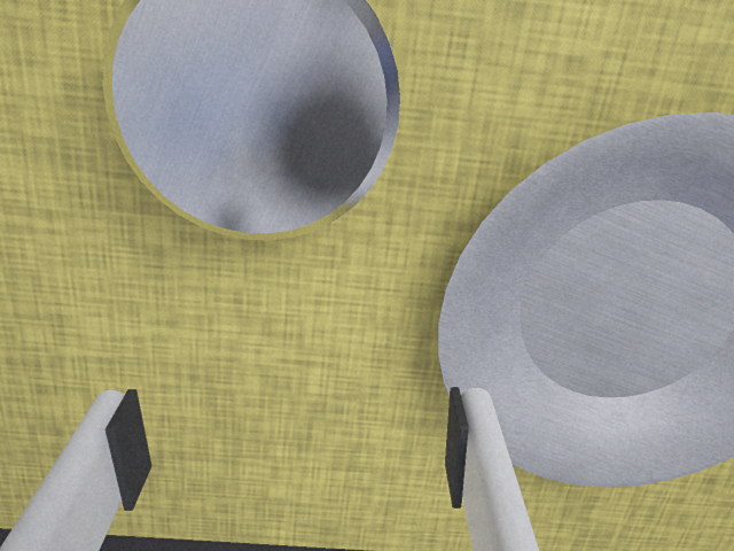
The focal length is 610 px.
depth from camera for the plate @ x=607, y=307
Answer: around 238 millimeters
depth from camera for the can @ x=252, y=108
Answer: around 172 millimeters
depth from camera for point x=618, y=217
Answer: around 222 millimeters
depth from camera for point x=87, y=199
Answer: around 219 millimeters
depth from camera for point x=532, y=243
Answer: around 221 millimeters
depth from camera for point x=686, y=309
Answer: around 240 millimeters
